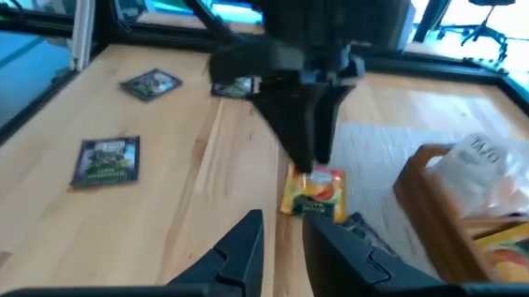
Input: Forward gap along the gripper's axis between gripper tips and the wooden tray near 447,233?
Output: 5.1 in
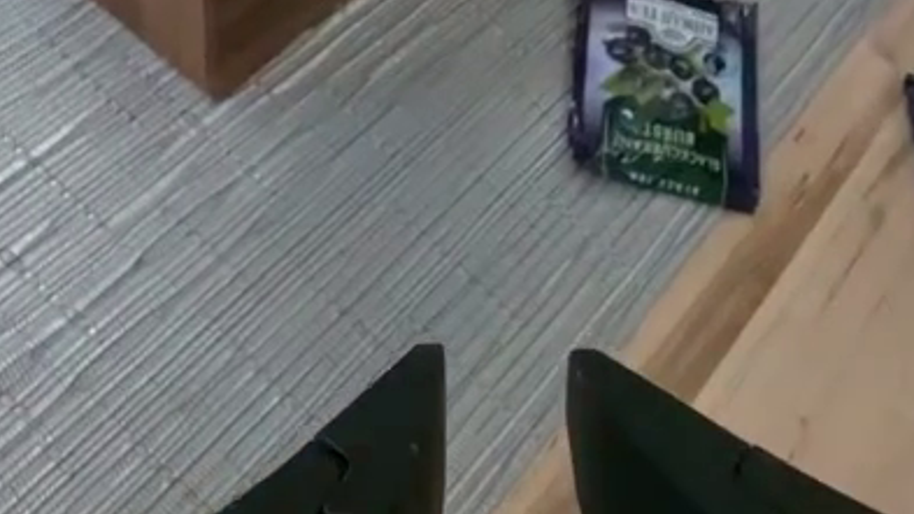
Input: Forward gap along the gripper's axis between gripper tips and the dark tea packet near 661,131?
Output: 5.2 in
